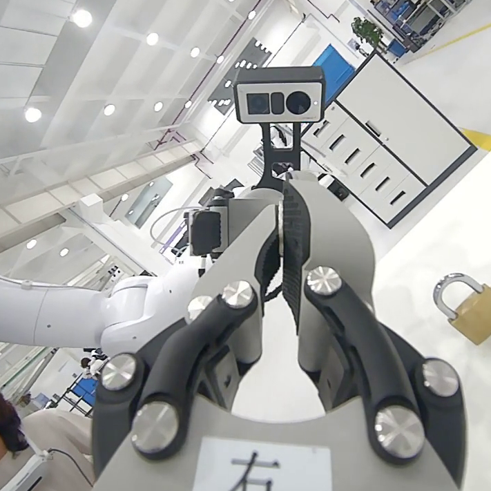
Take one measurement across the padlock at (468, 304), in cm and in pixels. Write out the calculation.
Physical size ≈ 4.5 cm
Opposite edges: (451, 324), (487, 285)
Size in the image = √((487 - 451)² + (324 - 285)²) = 53 px
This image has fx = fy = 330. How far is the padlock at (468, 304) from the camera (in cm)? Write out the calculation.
Depth = focal length × physical size / size in the image = 330 × 4.5 / 53 = 28.0 cm
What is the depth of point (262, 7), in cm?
630.7
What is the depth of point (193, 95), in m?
6.533
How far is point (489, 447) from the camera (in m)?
0.213
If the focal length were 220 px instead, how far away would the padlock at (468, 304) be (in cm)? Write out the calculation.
Depth = focal length × physical size / size in the image = 220 × 4.5 / 53 = 18.7 cm
